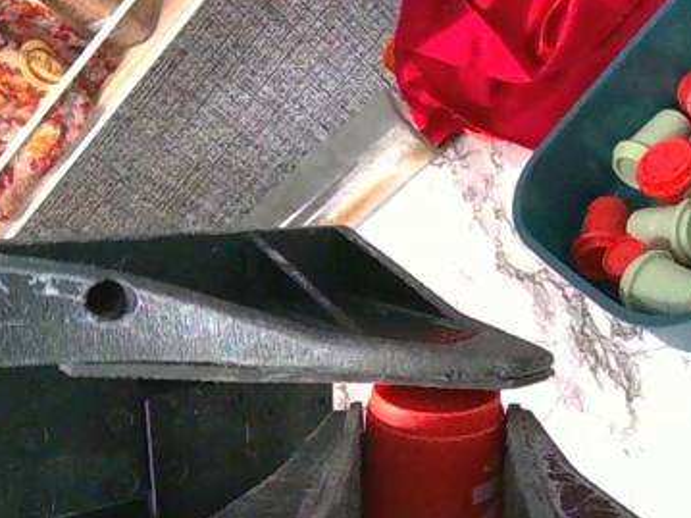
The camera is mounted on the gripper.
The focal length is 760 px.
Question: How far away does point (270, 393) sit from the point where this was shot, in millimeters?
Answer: 191 millimeters

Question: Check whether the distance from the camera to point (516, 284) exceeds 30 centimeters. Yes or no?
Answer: yes

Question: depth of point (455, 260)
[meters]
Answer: 0.534 meters

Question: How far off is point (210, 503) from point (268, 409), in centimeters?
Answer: 2.6 centimeters

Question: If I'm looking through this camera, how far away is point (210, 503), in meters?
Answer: 0.184 meters

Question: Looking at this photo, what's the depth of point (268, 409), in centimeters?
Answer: 19.1 centimeters

